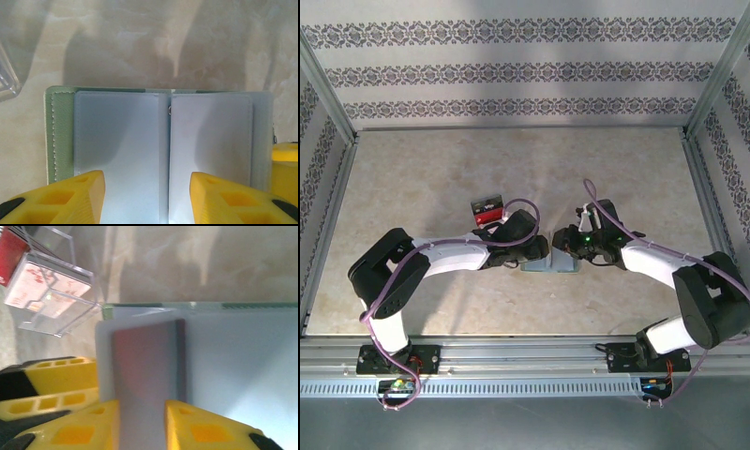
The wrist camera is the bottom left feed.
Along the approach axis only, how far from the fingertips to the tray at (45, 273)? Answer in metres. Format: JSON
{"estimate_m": 0.112}
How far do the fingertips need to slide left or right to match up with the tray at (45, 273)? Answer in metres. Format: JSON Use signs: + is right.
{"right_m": -0.078}
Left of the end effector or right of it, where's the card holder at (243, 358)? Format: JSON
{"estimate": "right"}
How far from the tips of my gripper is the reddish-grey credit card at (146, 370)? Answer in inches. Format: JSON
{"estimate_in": 0.8}
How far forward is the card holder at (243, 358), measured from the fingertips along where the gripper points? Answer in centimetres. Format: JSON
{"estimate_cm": 2.9}
